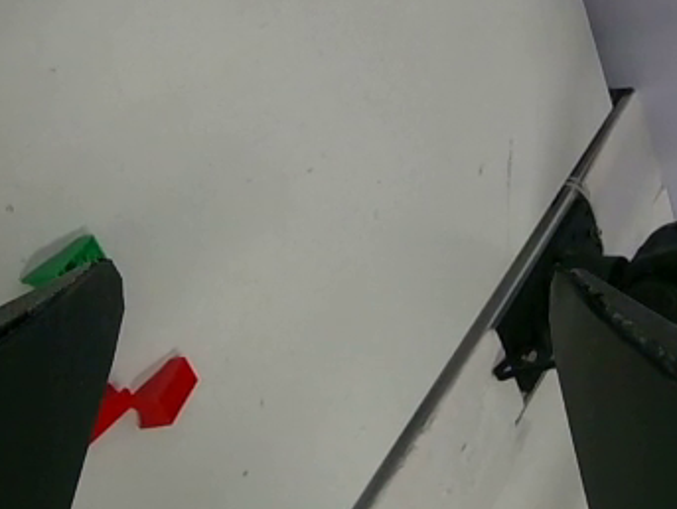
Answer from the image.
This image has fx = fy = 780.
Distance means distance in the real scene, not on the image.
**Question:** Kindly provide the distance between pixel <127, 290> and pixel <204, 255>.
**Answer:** 5cm.

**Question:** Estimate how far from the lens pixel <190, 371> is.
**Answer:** 39cm.

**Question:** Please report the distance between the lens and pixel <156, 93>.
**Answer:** 38cm.

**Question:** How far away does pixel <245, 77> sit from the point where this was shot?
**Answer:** 43cm.

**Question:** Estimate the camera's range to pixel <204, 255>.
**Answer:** 41cm.

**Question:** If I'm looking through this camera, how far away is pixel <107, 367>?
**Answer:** 15cm.

